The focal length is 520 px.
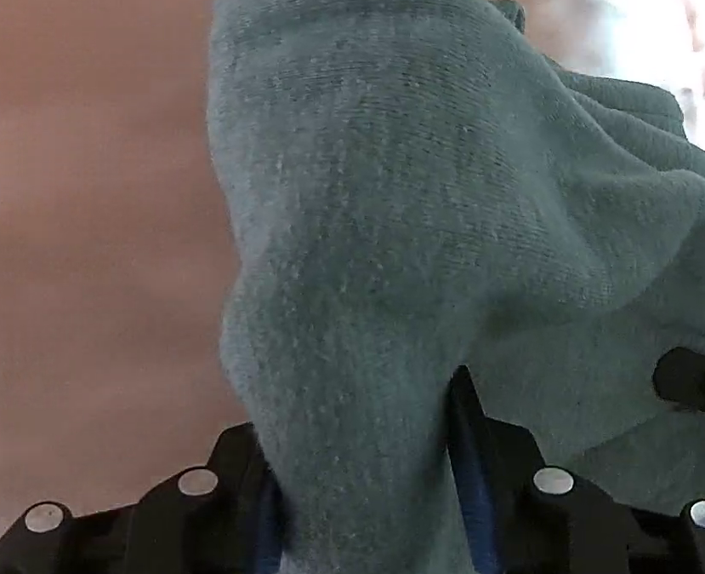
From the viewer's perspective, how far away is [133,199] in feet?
0.608

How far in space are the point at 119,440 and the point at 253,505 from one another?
11.3 cm

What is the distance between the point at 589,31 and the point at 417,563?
0.380 meters

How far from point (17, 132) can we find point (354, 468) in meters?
0.182

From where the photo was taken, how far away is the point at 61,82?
0.182m

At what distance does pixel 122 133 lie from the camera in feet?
0.616

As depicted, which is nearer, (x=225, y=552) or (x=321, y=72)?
(x=225, y=552)

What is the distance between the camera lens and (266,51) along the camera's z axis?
10.9cm

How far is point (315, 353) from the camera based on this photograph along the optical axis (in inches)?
3.73

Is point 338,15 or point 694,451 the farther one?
point 694,451

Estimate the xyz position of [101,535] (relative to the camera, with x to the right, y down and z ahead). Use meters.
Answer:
(-0.043, 0.043, 0.077)

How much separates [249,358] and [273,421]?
1.2 cm

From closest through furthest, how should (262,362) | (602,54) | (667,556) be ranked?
(667,556)
(262,362)
(602,54)

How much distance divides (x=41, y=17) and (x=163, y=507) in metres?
0.215

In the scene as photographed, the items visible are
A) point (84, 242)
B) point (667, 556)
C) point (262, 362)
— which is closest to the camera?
point (667, 556)

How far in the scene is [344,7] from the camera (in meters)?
0.107

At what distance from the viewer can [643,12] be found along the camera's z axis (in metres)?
0.418

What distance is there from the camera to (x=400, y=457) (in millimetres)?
99

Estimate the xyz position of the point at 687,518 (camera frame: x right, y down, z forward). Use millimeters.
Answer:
(54, 39, 68)

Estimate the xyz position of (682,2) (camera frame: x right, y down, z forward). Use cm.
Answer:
(41.6, -35.3, 49.9)

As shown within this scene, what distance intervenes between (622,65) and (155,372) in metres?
0.407

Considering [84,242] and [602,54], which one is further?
[602,54]

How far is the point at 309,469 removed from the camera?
0.094m
